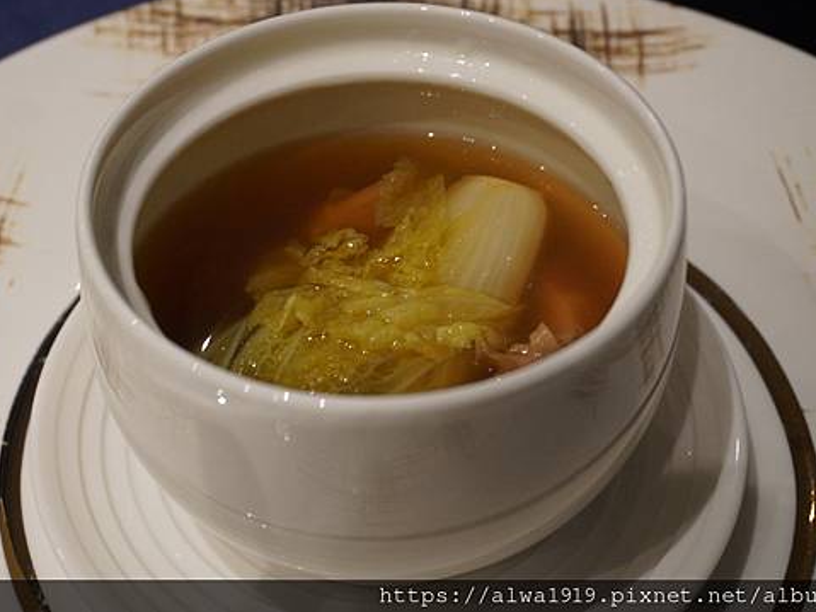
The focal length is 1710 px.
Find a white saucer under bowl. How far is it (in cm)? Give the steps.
Position in the image: (593, 542)
Endpoints: (21, 491), (747, 471)
Apparent span = sqrt((747 - 21)^2 + (491 - 471)^2) = 726 px
True span: about 15.2 cm
Distance = focal length * true span / apparent span = 1710 * 15.2 / 726 = 35.8 cm
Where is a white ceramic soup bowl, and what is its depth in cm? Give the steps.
Position in the image: (384, 444)
Endpoints: (373, 577), (394, 4)
Apparent span = sqrt((394 - 373)^2 + (577 - 4)^2) = 573 px
True span: about 10.9 cm
Distance = focal length * true span / apparent span = 1710 * 10.9 / 573 = 32.5 cm
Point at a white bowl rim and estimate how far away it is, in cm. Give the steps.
Position in the image: (384, 401)
Endpoints: (77, 242), (685, 222)
Apparent span = sqrt((685 - 77)^2 + (242 - 222)^2) = 608 px
True span: about 11.0 cm
Distance = focal length * true span / apparent span = 1710 * 11.0 / 608 = 30.9 cm
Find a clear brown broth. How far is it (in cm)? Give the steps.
Position in the image: (322, 166)
Endpoints: (142, 237), (612, 217)
Apparent span = sqrt((612 - 142)^2 + (237 - 217)^2) = 470 px
True span: about 10.6 cm
Distance = focal length * true span / apparent span = 1710 * 10.6 / 470 = 38.6 cm
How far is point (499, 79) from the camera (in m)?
0.377
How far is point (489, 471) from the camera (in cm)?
31.0
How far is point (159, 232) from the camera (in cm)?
37.7
